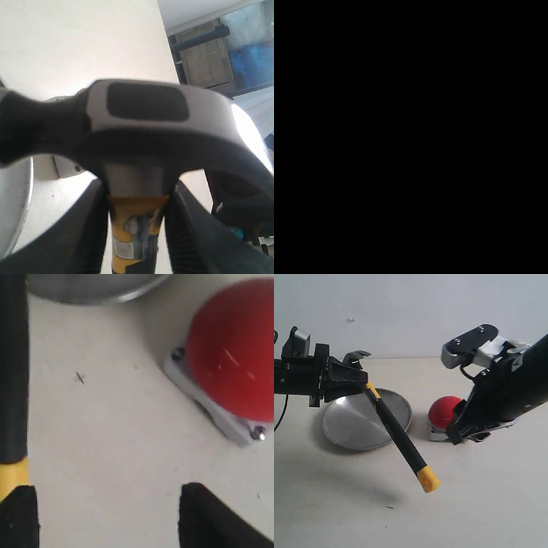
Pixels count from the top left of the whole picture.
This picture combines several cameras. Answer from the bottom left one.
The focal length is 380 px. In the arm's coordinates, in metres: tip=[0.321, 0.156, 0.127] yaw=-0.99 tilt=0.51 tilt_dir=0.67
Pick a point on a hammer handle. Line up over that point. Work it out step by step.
Hammer handle: at (6, 351)
Where the gripper would land: (113, 487)
Gap right in the picture ≈ -0.052 m
Gap up in the picture ≈ 0.067 m
Picture right, in the arm's axes = (cos(yaw), sin(yaw)) = (cos(-0.99), sin(-0.99)) = (0.549, -0.836)
Picture up, in the arm's axes = (-sin(yaw), cos(yaw)) = (0.836, 0.549)
Move = gap right * picture right + gap up * picture up = -0.052 * (0.549, -0.836) + 0.067 * (0.836, 0.549) = (0.027, 0.080) m
Target = tip + move = (0.321, 0.156) + (0.027, 0.080) = (0.348, 0.236) m
Length of the move = sqrt(0.027^2 + 0.080^2) = 0.084 m
Lined up before moving (within 0.02 m)? 0.084 >= 0.02, so no
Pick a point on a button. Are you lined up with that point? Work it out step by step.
Button: at (263, 350)
Where the gripper would land: (113, 487)
Gap right in the picture ≈ 0.082 m
Gap up in the picture ≈ 0.079 m
Picture right, in the arm's axes = (cos(yaw), sin(yaw)) = (cos(-0.99), sin(-0.99)) = (0.549, -0.836)
Picture up, in the arm's axes = (-sin(yaw), cos(yaw)) = (0.836, 0.549)
Move = gap right * picture right + gap up * picture up = 0.082 * (0.549, -0.836) + 0.079 * (0.836, 0.549) = (0.111, -0.025) m
Target = tip + move = (0.321, 0.156) + (0.111, -0.025) = (0.432, 0.131) m
Length of the move = sqrt(0.111^2 + (-0.025)^2) = 0.114 m
Lined up (within 0.02 m)? 0.114 >= 0.02, so no
